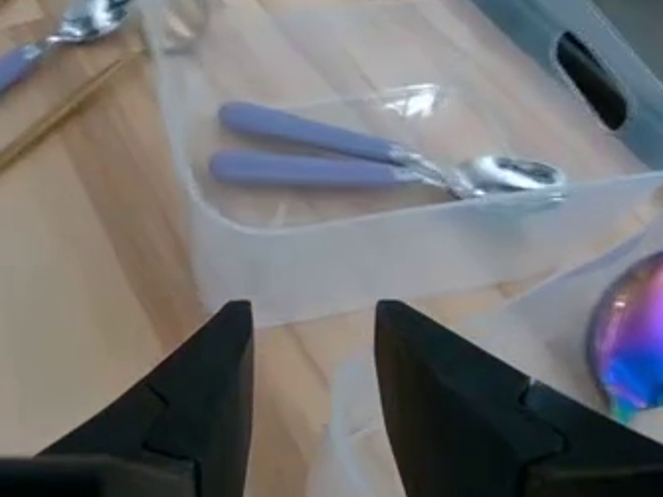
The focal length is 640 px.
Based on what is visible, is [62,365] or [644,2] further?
[644,2]

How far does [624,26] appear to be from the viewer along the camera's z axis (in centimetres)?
188.7

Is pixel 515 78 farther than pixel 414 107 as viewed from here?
Yes

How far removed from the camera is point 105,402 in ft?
0.749

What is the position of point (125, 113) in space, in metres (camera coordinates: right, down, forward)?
(-0.102, -0.067, 0.306)

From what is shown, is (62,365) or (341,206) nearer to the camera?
(62,365)

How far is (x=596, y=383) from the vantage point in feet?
0.904

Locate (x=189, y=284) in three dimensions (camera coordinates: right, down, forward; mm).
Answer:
(-60, 15, 263)

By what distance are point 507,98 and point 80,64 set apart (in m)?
0.235

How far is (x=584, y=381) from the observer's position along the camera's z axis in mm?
277

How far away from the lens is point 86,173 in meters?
0.281

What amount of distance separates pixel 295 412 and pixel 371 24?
9.58 inches

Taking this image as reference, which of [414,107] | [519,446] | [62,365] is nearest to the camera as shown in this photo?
[519,446]

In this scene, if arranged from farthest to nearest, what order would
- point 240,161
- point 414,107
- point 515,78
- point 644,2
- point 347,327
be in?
point 644,2, point 515,78, point 414,107, point 240,161, point 347,327

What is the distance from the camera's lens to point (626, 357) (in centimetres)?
25.6

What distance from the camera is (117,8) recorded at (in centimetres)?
32.7

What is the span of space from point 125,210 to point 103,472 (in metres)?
0.255

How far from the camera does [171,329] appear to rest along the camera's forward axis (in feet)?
0.819

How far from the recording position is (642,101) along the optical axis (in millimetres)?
297

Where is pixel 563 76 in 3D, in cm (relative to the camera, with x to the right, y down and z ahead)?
(13.4, -10.1, 38.4)

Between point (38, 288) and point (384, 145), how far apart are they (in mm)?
169

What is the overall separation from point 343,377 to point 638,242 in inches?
6.66

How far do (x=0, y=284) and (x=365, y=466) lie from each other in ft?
0.514
